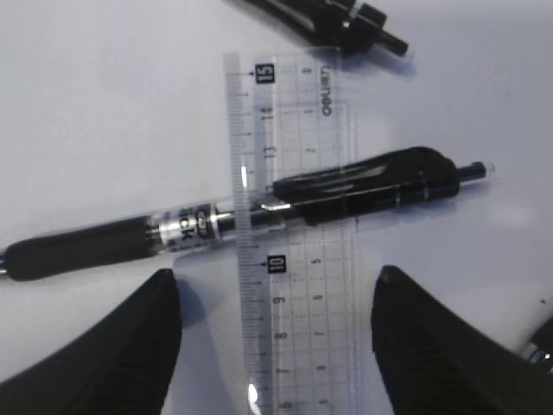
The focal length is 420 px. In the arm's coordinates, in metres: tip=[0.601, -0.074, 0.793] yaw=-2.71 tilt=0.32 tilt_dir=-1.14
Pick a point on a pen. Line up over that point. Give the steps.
Pen: at (416, 175)
Where the gripper would land: (273, 276)
Error right in the image ≈ 0.038 m
Error up in the image ≈ 0.031 m
Image right, in the arm's axes = (cos(yaw), sin(yaw)) = (cos(-2.71), sin(-2.71)) = (-0.908, -0.418)
Image up, in the arm's axes = (-sin(yaw), cos(yaw)) = (0.418, -0.908)
Move = error right * image right + error up * image up = 0.038 * (-0.908, -0.418) + 0.031 * (0.418, -0.908) = (-0.022, -0.044) m
New position = tip + move = (0.601, -0.074) + (-0.022, -0.044) = (0.579, -0.118) m
Distance to move = sqrt((-0.022)^2 + (-0.044)^2) = 0.049 m
Lined up before the move (within 0.02 m)? 0.049 >= 0.02, so no
